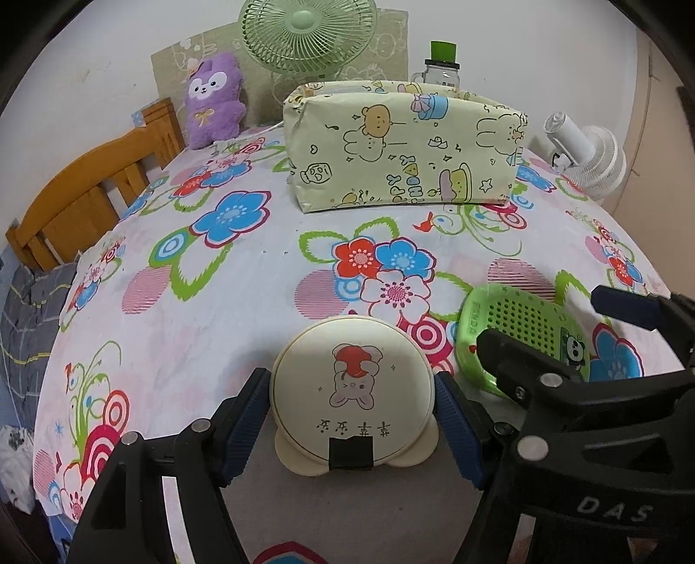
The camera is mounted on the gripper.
the smooth cream round case seen at (353, 401) distance to camera (cm): 10.7
the point at (407, 386) z distance from camera (cm): 11.2
depth to the point at (298, 360) (cm): 11.8
distance from camera to the point at (189, 417) (cm): 11.3
the point at (557, 203) camera depth (cm): 23.2
